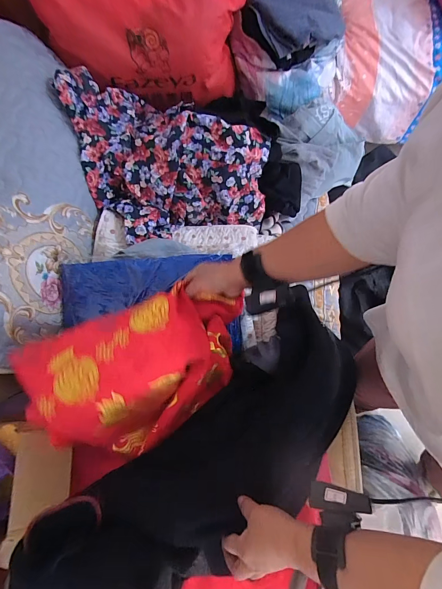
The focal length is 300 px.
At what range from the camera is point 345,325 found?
0.973m

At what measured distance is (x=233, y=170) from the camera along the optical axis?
679 millimetres

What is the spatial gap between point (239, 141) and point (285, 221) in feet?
1.007

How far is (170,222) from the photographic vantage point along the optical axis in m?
0.710

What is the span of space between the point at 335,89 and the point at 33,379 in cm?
126.4

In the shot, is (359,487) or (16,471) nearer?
(16,471)

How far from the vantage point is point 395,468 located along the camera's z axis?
2.702 ft

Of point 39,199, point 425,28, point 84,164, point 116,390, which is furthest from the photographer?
point 425,28

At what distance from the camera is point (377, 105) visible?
1.110 meters

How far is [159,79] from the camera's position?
72.2 centimetres

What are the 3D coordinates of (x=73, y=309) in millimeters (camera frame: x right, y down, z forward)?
(-286, 28, 589)

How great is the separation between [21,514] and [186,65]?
923mm

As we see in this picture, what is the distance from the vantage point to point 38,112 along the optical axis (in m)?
0.573

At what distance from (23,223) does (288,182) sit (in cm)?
63.3

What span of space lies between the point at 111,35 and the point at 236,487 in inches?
36.78

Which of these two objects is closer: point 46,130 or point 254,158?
point 46,130

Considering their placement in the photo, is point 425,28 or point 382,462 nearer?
point 382,462

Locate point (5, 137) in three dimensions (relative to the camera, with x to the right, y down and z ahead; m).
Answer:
(-0.382, -0.279, 0.537)

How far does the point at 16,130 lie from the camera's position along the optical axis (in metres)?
0.546

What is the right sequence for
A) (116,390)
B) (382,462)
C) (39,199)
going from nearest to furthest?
(116,390)
(39,199)
(382,462)

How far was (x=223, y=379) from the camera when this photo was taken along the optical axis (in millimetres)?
551

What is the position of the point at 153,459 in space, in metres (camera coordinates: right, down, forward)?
(-0.111, 0.270, 0.496)

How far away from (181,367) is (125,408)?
10.5 cm
